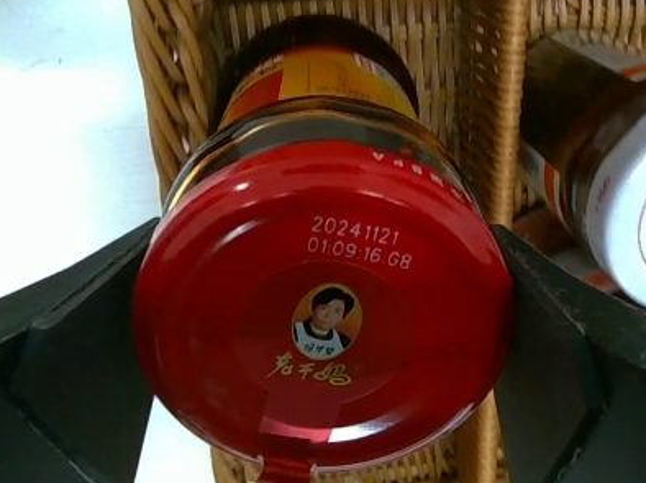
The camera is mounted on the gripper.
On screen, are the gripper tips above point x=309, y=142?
Nope.
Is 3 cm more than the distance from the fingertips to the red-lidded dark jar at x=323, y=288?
Nope.
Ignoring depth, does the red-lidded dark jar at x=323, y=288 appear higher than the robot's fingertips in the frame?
Nope.
